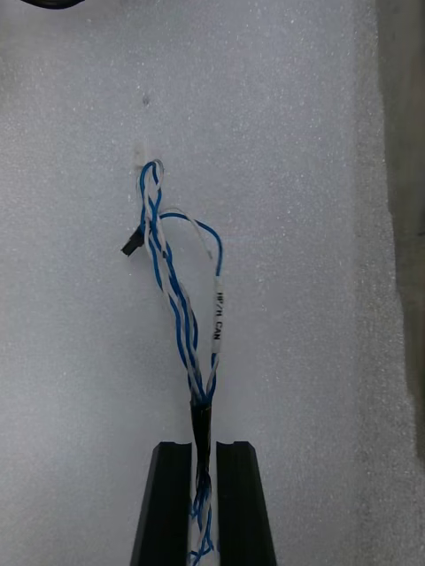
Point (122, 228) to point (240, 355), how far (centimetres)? ~6.0 cm
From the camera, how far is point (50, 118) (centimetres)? ~11.4 cm
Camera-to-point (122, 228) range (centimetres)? ~11.8 cm
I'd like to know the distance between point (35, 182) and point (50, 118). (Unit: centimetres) ~2.1 cm
